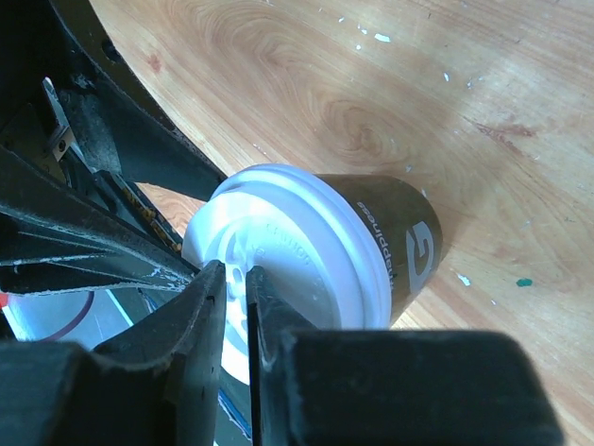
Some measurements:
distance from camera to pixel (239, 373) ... 0.16 meters
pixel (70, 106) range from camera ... 0.16 meters
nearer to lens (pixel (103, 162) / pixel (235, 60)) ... pixel (103, 162)
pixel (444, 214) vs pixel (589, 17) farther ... pixel (444, 214)
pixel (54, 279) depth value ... 0.15 meters
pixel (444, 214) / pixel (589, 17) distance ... 0.09 meters
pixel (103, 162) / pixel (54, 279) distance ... 0.06 meters
